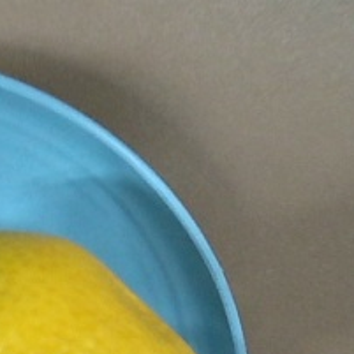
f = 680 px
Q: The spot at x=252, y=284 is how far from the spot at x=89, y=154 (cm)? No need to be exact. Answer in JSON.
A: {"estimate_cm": 7}
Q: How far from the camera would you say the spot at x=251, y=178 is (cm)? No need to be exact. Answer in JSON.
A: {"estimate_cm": 21}
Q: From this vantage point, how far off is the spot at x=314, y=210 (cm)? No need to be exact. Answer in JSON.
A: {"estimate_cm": 21}
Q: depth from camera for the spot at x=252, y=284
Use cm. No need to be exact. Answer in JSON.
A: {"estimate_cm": 21}
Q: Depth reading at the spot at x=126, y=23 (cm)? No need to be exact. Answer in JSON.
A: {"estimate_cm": 19}
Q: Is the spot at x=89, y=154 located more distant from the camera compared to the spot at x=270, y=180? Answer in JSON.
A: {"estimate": false}
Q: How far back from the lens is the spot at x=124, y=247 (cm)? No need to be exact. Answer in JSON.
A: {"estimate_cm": 19}
